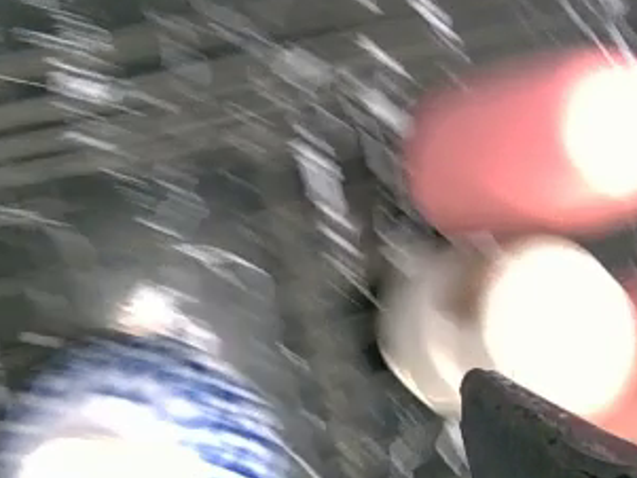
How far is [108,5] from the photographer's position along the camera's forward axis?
15.37 inches

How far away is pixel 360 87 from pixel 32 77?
0.538 feet

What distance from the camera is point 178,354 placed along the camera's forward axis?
0.312 metres

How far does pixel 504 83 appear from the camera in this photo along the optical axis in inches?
13.53

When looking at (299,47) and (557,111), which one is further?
(299,47)

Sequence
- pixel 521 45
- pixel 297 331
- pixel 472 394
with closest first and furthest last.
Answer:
1. pixel 472 394
2. pixel 297 331
3. pixel 521 45

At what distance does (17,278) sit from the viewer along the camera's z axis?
36.3cm

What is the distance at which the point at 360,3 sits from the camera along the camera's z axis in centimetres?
43.7

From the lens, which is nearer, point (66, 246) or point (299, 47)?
point (66, 246)

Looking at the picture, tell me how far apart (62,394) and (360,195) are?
0.195 metres

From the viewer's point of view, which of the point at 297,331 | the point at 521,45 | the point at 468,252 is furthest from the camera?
the point at 521,45

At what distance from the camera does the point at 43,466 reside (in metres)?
0.271

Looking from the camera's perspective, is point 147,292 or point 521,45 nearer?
point 147,292

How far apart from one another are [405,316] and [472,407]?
243 mm

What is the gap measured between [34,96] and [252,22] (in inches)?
4.50

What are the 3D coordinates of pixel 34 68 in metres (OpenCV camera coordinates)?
(-0.132, -0.079, 0.375)

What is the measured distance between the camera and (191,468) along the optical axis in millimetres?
280

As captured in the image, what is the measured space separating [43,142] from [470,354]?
0.695ft

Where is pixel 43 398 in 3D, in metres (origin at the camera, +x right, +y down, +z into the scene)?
(-0.100, 0.058, 0.290)

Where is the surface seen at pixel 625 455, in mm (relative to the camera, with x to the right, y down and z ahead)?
(38, 27, 105)

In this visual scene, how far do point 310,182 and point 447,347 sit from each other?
0.117m

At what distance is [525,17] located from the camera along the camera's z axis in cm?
47.2

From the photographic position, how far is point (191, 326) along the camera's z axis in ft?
1.277
